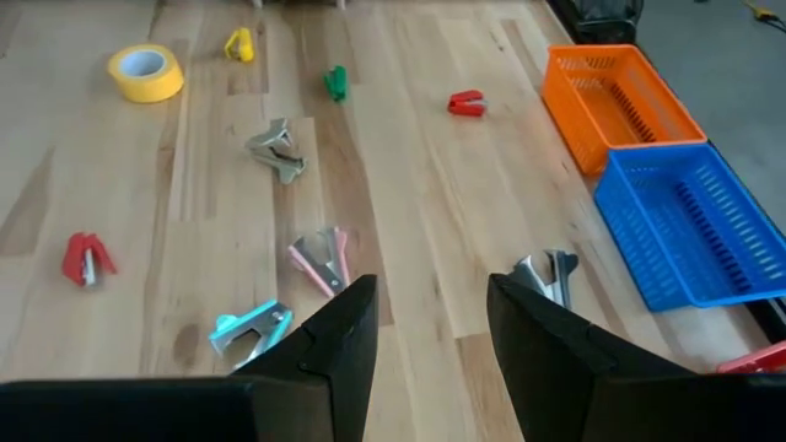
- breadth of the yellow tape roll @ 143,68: 5.8 cm
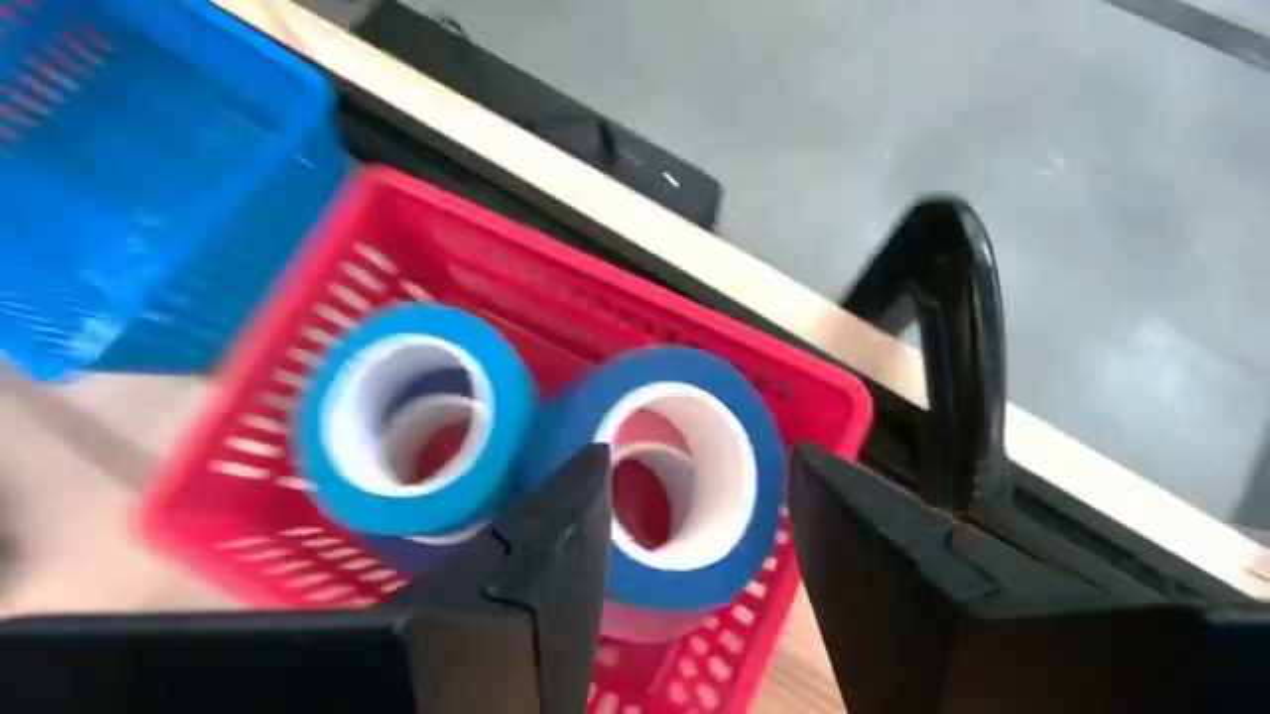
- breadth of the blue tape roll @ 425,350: 5.8 cm
